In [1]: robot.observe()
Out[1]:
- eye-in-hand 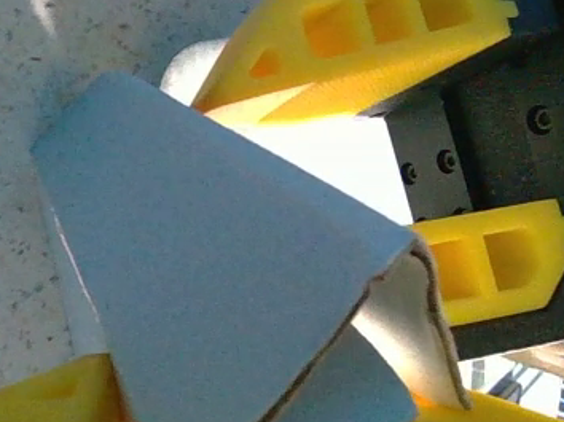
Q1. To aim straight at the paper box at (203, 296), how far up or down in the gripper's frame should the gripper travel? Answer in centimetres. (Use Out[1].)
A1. up: 2.7

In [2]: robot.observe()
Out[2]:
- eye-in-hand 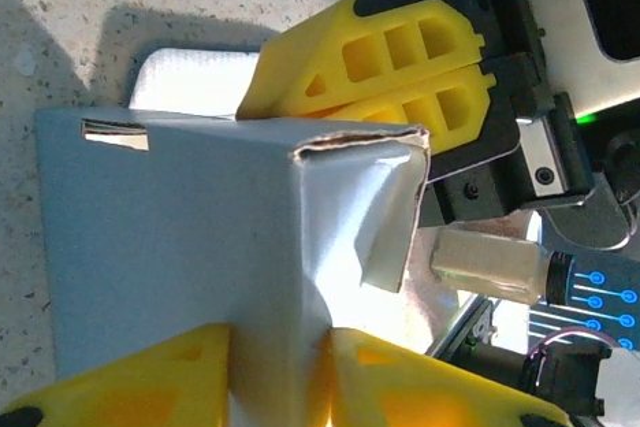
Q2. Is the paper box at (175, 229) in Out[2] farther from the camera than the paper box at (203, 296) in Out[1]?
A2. Yes

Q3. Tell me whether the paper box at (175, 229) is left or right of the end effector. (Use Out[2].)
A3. left

